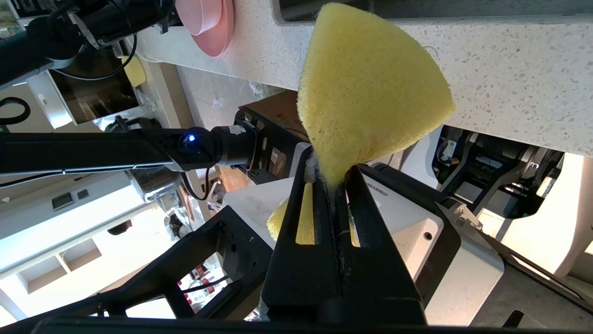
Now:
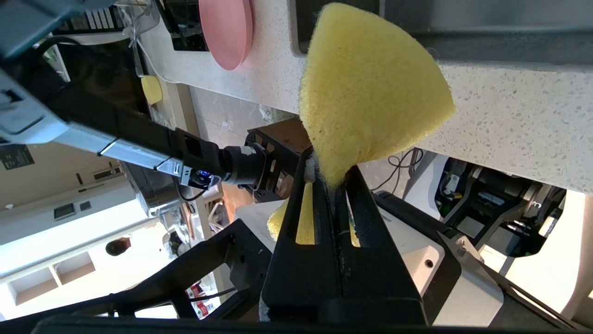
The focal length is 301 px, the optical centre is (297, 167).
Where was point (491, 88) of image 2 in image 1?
[491, 48]
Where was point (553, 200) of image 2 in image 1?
[551, 160]
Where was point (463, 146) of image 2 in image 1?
[461, 113]
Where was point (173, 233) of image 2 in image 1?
[172, 215]
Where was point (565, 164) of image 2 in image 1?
[572, 127]
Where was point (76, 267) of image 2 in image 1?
[82, 254]
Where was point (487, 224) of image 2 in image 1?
[485, 188]
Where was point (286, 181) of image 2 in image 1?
[281, 156]
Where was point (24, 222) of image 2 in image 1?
[24, 214]
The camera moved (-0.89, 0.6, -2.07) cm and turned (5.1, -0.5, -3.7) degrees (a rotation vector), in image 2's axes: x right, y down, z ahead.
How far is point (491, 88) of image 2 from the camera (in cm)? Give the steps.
Match in image 1: (491, 48)
Lens distortion: small
Corrected for the turn = (491, 48) rotated by (-5.1, 0.5, 3.7) degrees = (495, 90)
Shift in x = 495 - 491 = 4 px, too small to triangulate
Estimated depth ≈ 28.4 cm
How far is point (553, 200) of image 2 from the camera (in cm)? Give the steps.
Match in image 1: (551, 160)
Lens distortion: small
Corrected for the turn = (551, 160) rotated by (-5.1, 0.5, 3.7) degrees = (556, 204)
Shift in y = 204 - 200 = 4 px, too small to triangulate
Estimated depth ≈ 86.4 cm
